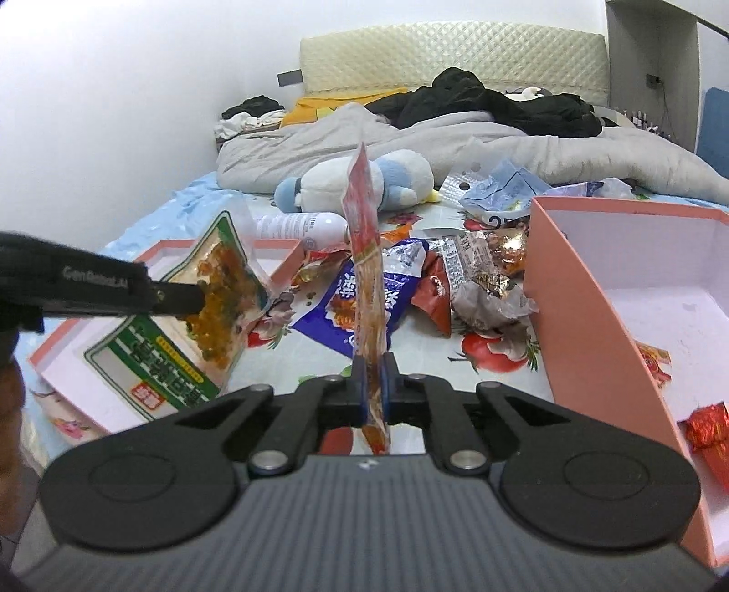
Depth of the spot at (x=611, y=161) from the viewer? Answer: Approximately 54.5 cm
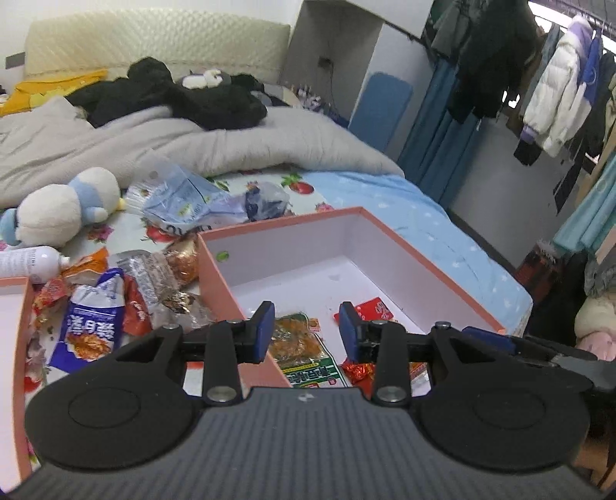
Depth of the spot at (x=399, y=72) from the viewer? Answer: Approximately 177.5 cm
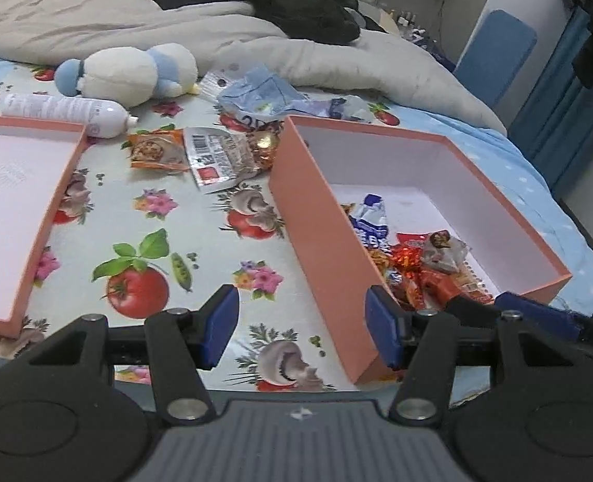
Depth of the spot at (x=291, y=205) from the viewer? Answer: Approximately 49.8 cm
